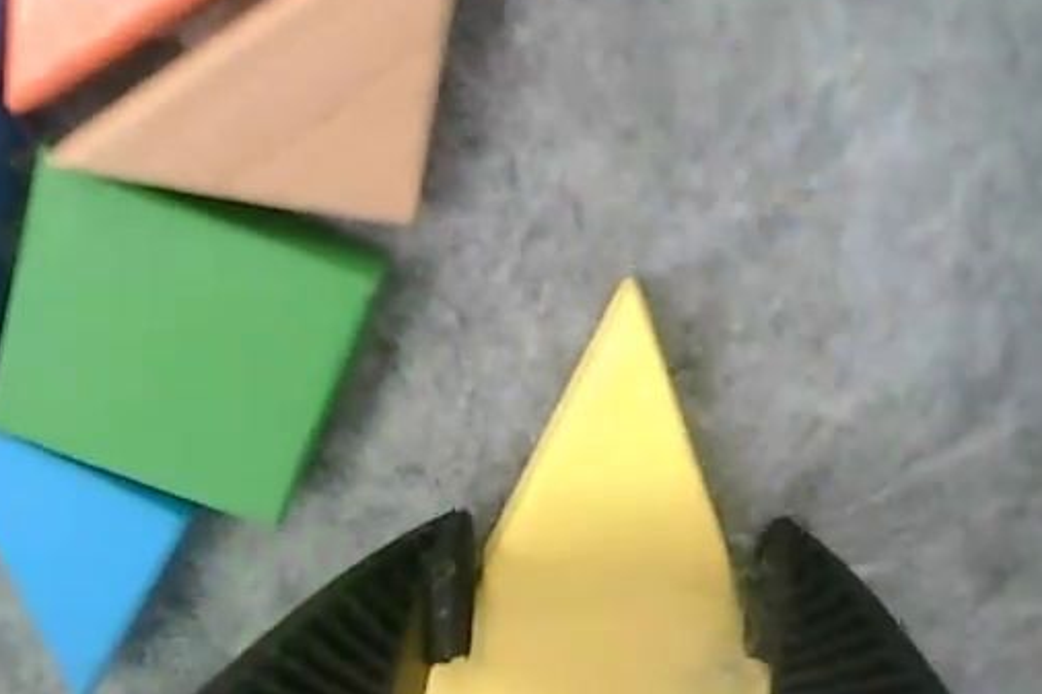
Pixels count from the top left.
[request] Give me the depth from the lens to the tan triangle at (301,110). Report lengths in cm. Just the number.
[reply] 9.2
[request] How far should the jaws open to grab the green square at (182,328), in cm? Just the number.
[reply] 3.6
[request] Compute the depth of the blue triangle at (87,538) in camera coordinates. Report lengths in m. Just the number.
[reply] 0.117
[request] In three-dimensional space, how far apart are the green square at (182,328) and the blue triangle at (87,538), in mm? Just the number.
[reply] 33
